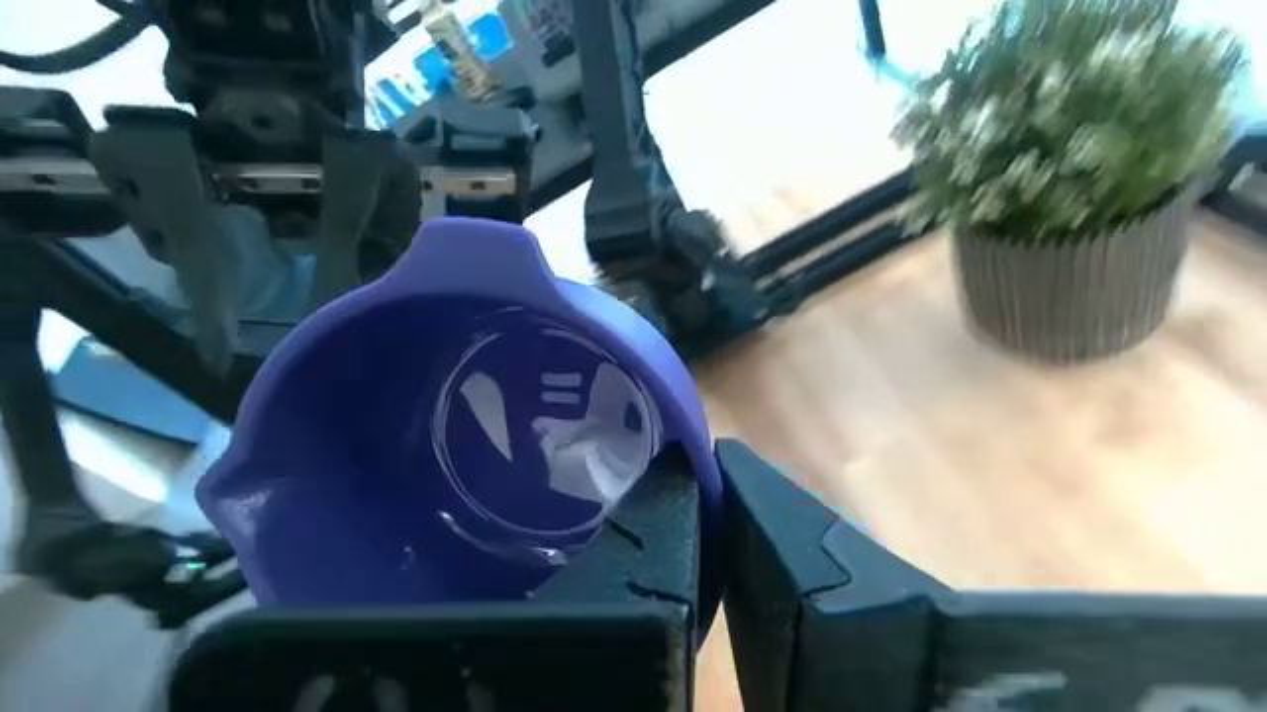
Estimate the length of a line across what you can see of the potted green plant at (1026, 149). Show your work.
Physical size: about 16.5 cm
Edge pixels: (907, 105), (1190, 211)
Apparent size = sqrt((1190 - 907)^2 + (211 - 105)^2) = 302 px
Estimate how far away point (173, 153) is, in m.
0.201
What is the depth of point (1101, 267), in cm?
36.9
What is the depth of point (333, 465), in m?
0.124
